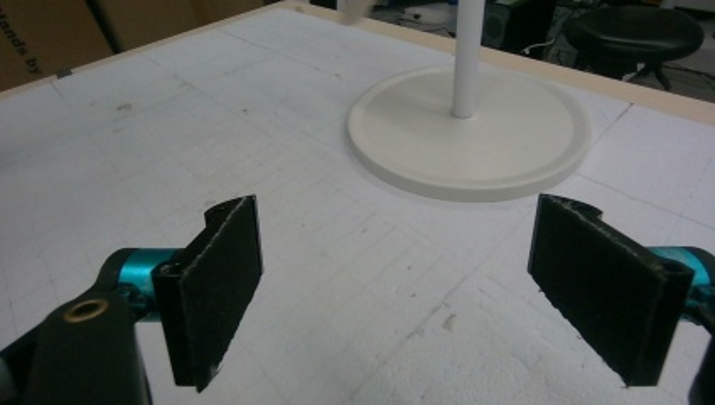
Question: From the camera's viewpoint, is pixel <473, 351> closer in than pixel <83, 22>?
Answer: yes

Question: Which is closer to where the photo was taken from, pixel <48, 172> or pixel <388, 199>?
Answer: pixel <388, 199>

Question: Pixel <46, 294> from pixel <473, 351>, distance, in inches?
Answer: roughly 10.5 inches

